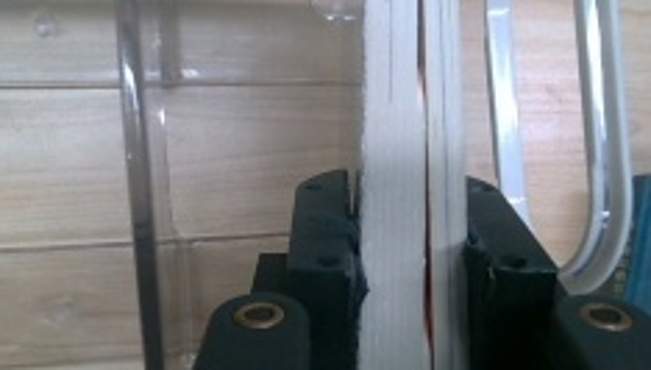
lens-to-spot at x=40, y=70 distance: 8.3 inches.
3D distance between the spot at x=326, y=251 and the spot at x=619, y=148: 2.1 inches.
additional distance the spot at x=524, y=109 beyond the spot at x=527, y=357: 6.5 inches.
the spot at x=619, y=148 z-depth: 3.9 inches.
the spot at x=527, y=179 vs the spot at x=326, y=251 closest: The spot at x=326, y=251.
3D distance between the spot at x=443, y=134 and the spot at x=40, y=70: 6.7 inches.
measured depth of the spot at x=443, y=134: 3.7 inches.
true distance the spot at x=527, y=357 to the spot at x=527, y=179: 6.8 inches.
